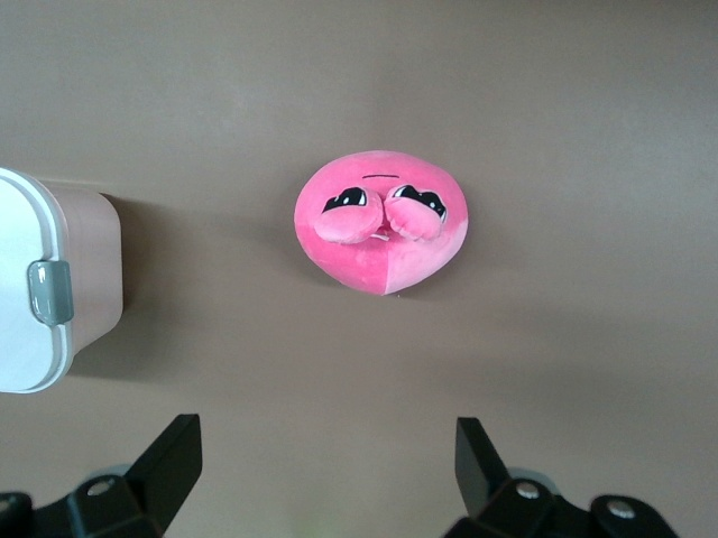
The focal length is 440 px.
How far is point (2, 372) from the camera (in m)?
0.42
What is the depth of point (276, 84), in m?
0.52
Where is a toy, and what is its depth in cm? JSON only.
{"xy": [383, 215], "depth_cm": 37.9}
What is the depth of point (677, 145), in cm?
49.9
